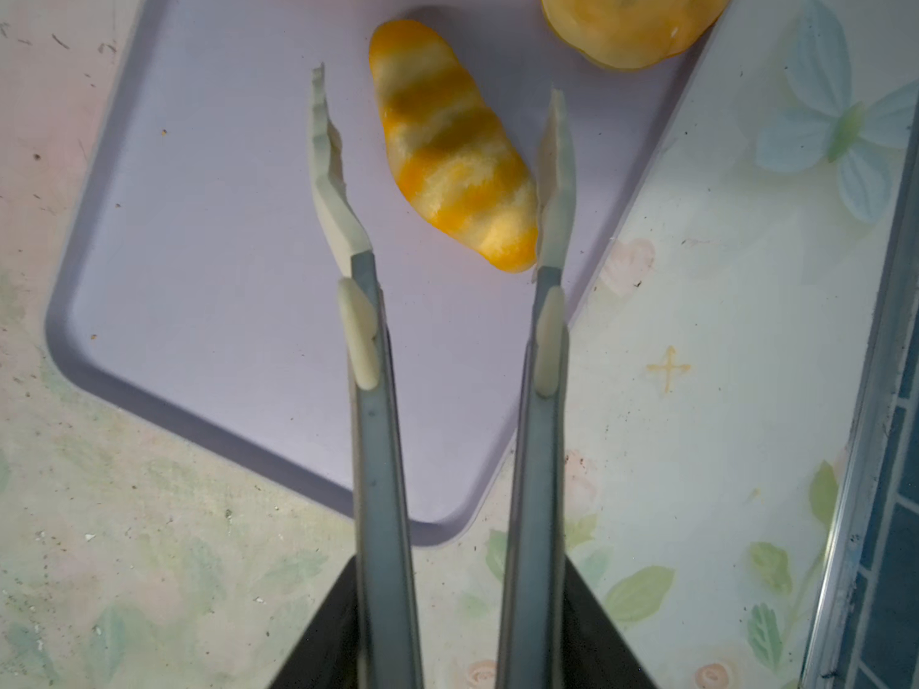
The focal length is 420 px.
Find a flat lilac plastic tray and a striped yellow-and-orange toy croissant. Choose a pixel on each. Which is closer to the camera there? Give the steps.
Flat lilac plastic tray: at (208, 238), depth ≈ 23.7 cm
Striped yellow-and-orange toy croissant: at (452, 148), depth ≈ 19.4 cm
Comparison: 19.4 < 23.7
Answer: striped yellow-and-orange toy croissant
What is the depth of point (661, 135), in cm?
23.1
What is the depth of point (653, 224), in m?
0.241
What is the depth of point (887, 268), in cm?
24.5
